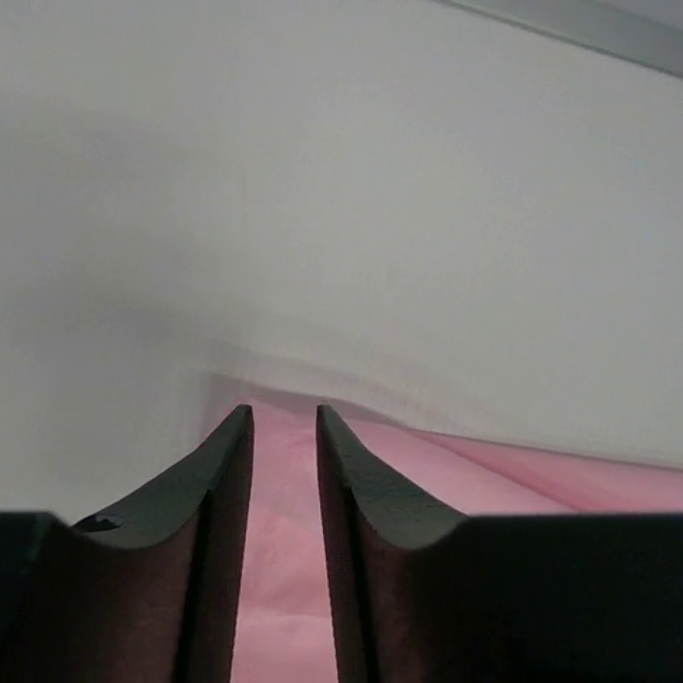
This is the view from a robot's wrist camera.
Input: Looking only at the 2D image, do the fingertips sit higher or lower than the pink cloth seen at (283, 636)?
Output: Higher.
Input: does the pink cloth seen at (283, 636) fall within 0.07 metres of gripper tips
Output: No.
